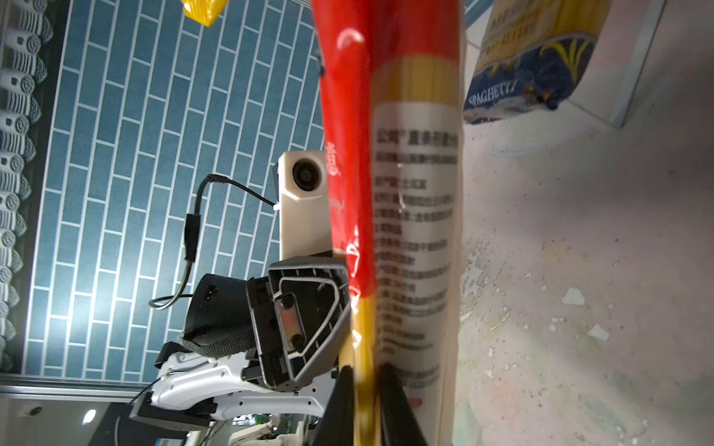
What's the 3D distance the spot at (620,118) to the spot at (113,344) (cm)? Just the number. 102.9
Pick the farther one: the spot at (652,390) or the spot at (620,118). spot at (620,118)
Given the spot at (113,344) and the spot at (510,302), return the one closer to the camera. spot at (510,302)
